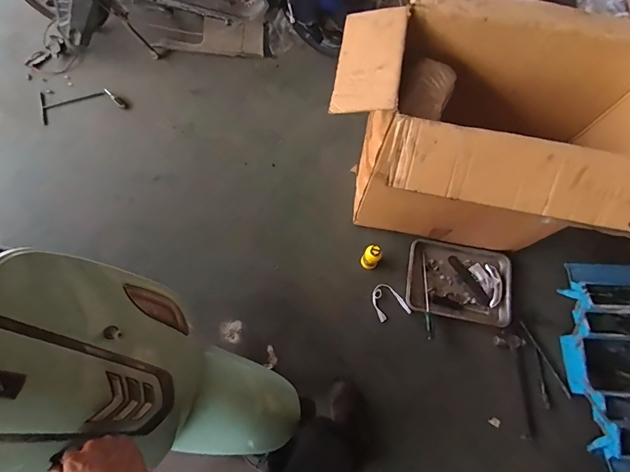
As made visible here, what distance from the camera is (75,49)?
1.624 metres

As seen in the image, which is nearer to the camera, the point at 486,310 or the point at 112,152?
the point at 486,310

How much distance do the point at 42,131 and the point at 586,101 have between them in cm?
197.4

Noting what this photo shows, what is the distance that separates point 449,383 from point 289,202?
91.1 cm

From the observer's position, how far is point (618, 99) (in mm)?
1079

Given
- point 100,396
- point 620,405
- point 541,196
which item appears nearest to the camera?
point 100,396

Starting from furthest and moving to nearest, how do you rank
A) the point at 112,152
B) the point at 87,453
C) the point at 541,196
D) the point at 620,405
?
the point at 112,152 > the point at 620,405 > the point at 541,196 > the point at 87,453

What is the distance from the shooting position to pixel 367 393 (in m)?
1.266

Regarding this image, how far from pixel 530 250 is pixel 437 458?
32.49 inches

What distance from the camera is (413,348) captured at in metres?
1.319

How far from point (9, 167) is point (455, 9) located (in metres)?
1.709

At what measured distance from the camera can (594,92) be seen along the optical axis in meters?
1.078

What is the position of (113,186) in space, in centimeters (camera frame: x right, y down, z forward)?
(-82.6, -20.5, 148.8)

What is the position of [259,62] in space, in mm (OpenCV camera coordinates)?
(-264, -814, 1732)

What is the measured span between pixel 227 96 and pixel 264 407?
1.334 metres

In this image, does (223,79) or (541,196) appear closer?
(541,196)

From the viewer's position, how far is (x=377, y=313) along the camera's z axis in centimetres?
141.2

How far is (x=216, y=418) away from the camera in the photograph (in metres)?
0.831

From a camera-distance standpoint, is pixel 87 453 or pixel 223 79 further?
pixel 223 79

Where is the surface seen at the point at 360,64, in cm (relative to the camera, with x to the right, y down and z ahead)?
(11.2, -43.1, 93.7)

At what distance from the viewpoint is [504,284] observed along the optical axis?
4.635 ft

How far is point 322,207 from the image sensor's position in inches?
61.32

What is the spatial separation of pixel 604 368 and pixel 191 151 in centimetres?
173.8
